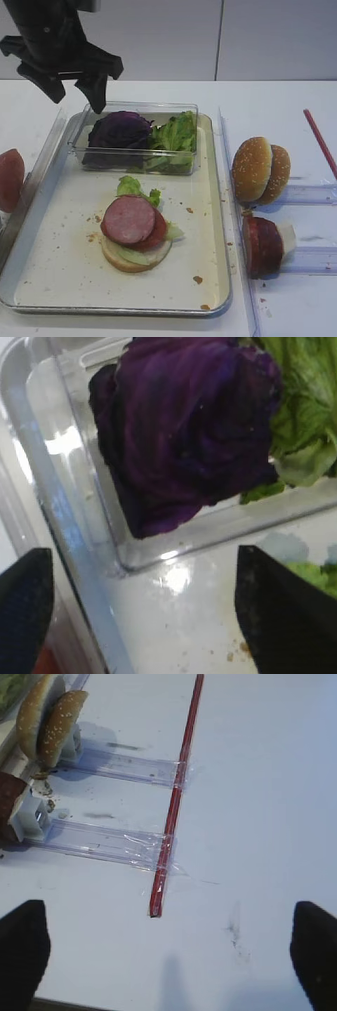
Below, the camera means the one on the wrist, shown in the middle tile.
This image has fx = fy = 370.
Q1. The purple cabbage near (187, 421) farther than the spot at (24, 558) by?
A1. 8.2 cm.

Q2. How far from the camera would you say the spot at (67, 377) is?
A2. 22.3 cm.

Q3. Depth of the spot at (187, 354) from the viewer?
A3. 18.1 cm.

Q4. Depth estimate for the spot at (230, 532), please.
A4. 24.3 cm.

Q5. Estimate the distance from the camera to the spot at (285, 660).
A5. 8.7 cm.

